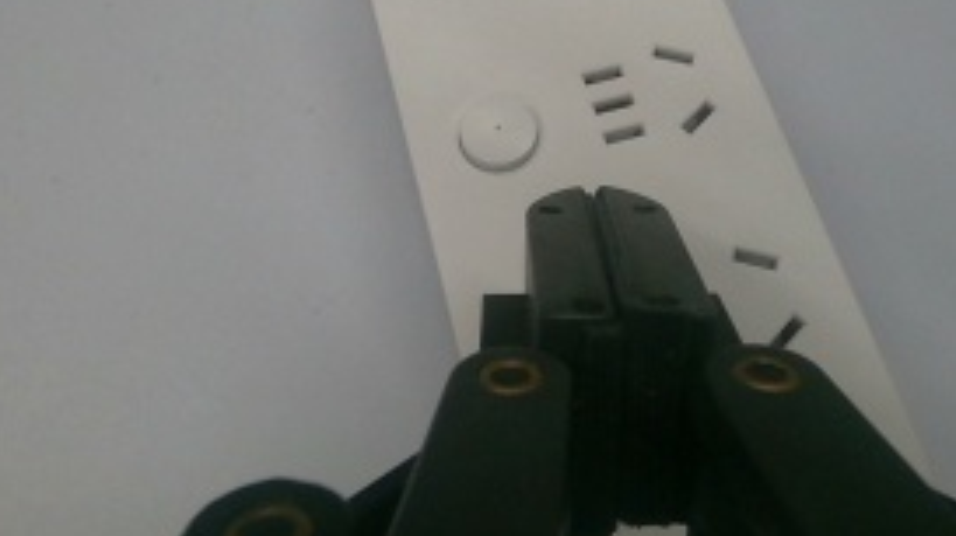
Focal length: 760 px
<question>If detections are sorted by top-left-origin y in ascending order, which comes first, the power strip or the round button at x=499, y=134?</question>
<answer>the power strip</answer>
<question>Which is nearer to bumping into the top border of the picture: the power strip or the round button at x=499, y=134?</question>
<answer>the power strip</answer>
